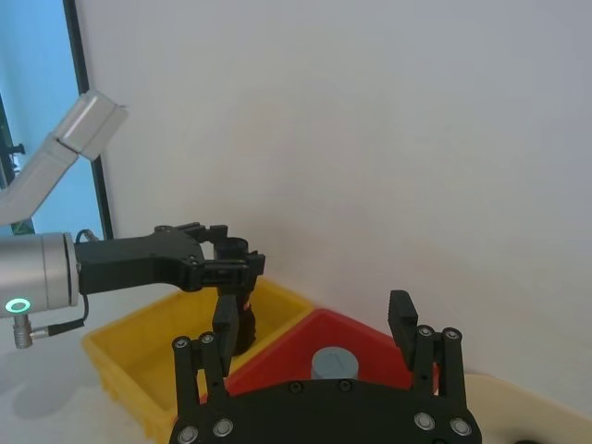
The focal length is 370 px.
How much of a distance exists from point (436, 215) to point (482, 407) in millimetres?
183

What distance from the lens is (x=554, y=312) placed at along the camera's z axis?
30.0 centimetres

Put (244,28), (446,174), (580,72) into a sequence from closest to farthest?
(580,72), (446,174), (244,28)

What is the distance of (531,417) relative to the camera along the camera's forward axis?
0.312m

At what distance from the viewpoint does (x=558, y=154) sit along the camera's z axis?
26.4 cm

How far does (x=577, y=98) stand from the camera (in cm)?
24.6

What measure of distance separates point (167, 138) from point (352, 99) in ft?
1.213

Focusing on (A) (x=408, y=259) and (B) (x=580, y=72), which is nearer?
(B) (x=580, y=72)

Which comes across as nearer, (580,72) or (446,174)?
(580,72)

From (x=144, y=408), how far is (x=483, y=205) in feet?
1.152

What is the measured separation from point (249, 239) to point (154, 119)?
0.278m

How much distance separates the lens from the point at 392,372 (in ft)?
1.342

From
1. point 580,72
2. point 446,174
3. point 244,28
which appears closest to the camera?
point 580,72

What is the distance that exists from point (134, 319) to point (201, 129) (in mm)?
286

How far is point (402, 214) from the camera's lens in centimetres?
37.3

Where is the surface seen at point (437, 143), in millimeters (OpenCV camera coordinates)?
(129, -70, 324)

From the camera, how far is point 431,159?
1.091 ft

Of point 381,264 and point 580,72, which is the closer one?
point 580,72

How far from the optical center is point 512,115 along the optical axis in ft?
0.906

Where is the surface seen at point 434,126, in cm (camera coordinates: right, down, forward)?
(12.5, -8.5, 32.1)

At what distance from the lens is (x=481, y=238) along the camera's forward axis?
32.3 cm

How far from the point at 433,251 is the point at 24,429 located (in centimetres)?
47.3

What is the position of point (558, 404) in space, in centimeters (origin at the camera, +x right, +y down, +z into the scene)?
(22.8, 15.7, 31.1)
